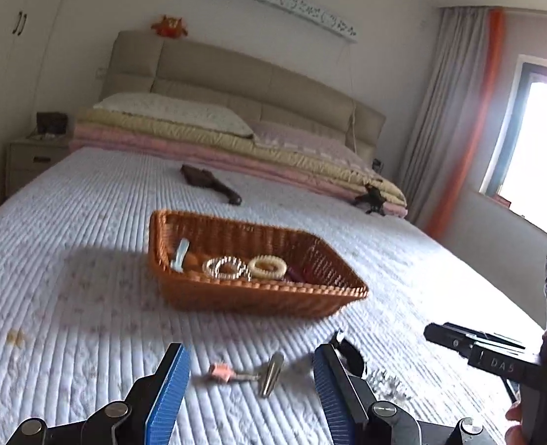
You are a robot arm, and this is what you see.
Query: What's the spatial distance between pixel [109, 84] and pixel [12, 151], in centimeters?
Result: 67.4 centimeters.
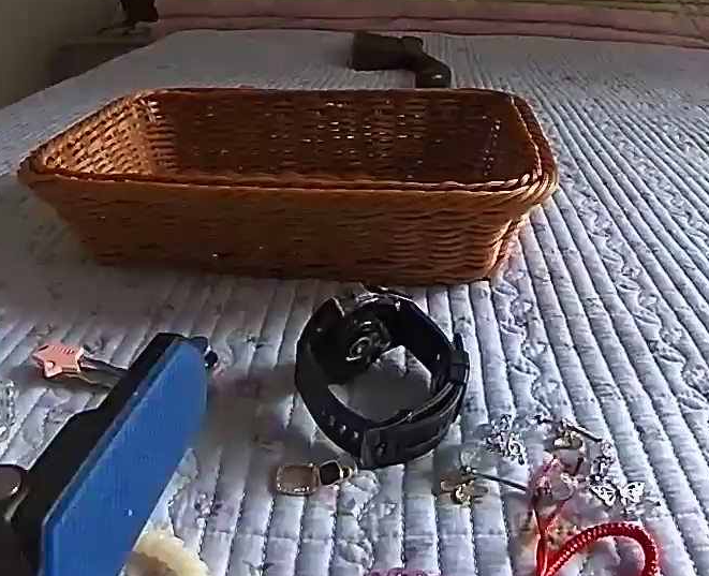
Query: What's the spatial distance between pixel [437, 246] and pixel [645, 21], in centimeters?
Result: 105.6 centimeters.
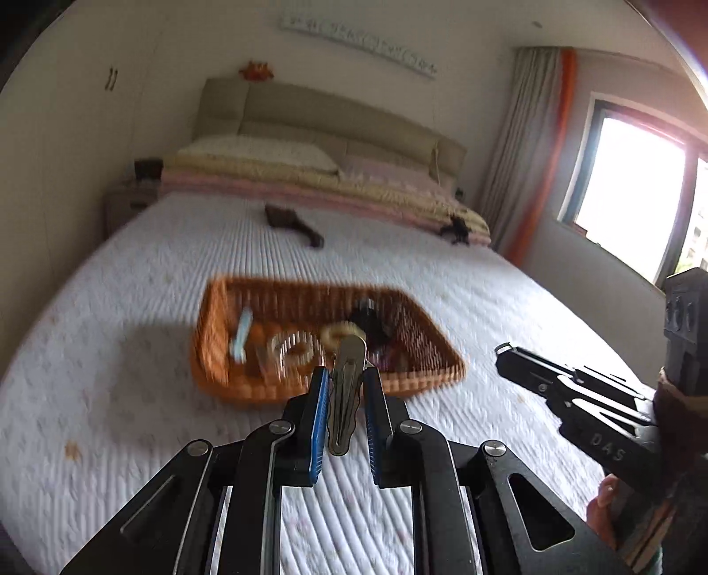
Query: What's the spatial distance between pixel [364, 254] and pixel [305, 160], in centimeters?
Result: 64.0 centimeters.
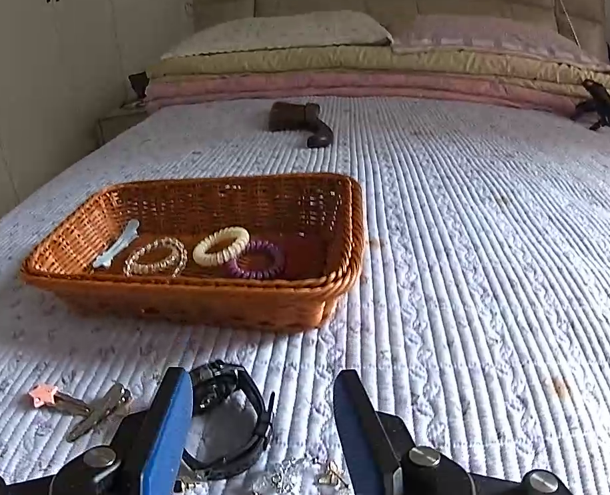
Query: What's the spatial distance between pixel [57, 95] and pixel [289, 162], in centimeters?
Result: 139.7 centimeters.
